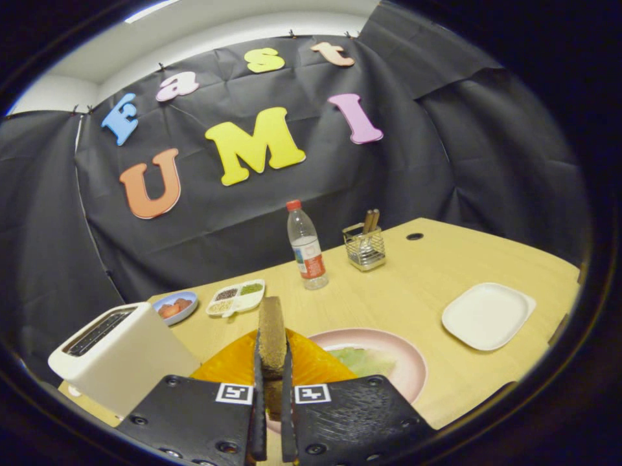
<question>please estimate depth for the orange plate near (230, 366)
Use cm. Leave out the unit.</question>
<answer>7.9</answer>
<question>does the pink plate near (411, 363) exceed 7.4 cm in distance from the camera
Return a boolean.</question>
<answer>true</answer>
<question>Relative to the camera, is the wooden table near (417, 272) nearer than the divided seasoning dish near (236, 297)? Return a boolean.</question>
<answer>true</answer>
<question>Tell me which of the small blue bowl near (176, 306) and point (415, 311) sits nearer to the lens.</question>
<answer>point (415, 311)</answer>
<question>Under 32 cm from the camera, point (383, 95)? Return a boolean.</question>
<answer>false</answer>
